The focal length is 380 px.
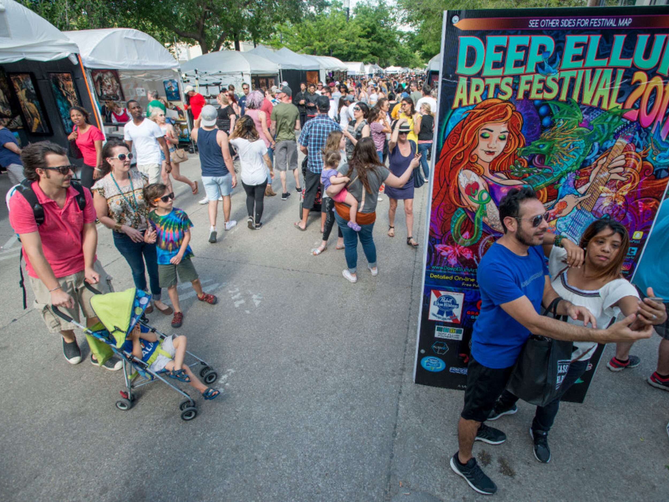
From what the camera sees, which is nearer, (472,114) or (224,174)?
(472,114)

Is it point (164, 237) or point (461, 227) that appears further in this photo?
point (164, 237)

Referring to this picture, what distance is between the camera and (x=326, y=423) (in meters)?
2.98

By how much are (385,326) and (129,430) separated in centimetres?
244

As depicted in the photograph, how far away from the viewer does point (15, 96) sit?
9.92m

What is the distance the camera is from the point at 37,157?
9.33 ft

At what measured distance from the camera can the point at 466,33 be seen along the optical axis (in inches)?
80.7

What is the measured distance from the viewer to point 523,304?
1922 millimetres

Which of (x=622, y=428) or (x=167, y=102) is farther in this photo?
(x=167, y=102)

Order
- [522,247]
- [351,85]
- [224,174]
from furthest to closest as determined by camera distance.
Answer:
[351,85], [224,174], [522,247]

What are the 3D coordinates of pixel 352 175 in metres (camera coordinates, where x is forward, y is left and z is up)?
(4.36, -0.21, 0.85)

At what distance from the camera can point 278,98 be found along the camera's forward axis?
355 inches

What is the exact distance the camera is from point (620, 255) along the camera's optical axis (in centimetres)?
200

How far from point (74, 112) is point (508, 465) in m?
7.08

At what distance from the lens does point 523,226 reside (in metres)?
1.99

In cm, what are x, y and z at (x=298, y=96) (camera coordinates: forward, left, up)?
(1390, 127, 556)

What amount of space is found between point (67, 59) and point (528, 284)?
12.4 m

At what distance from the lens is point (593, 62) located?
2.01 meters

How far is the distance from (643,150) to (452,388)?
2.18 m

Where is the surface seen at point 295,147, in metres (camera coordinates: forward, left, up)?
(7.56, 0.75, 2.03)

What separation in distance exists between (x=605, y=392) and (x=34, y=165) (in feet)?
15.9

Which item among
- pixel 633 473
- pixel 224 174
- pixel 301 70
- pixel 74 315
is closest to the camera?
pixel 633 473

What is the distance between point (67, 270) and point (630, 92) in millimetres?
4125
